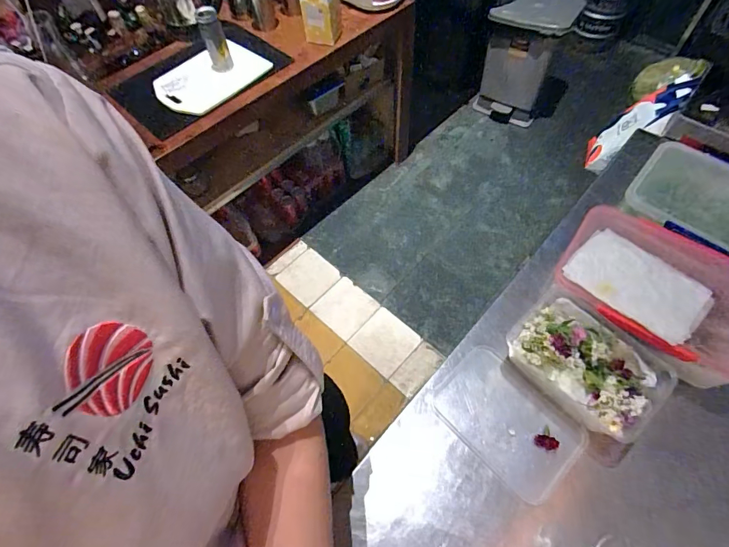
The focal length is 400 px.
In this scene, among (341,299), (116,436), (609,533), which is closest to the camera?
(116,436)

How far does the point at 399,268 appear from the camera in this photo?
5.010ft

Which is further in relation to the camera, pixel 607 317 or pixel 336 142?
pixel 336 142

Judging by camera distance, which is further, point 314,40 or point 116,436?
point 314,40

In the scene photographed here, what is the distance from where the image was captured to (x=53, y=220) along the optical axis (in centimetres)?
15.2

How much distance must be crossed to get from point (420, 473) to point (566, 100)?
6.196 ft

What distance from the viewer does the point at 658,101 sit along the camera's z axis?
3.359 feet

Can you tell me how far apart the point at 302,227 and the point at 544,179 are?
1030 mm

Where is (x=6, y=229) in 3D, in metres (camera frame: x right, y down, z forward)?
(-0.129, -0.016, 0.145)

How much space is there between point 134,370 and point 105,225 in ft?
0.22

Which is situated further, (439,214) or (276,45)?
(439,214)

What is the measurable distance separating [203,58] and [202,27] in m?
0.08

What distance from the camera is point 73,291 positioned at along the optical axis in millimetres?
164

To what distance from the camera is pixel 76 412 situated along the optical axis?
0.16 metres

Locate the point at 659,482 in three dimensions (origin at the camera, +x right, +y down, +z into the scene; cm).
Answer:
(35.5, 25.1, 48.2)

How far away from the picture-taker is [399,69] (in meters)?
1.46

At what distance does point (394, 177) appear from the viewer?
1.75m

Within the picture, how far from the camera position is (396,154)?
1.77 m

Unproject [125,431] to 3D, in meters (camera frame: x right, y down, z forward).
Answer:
(-0.103, 0.068, 0.174)

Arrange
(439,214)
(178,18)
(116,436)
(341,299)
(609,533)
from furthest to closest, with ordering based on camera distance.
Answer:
(439,214) → (341,299) → (178,18) → (609,533) → (116,436)

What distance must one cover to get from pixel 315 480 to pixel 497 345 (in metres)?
0.35

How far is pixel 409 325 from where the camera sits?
140.9cm

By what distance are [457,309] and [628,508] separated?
3.143ft
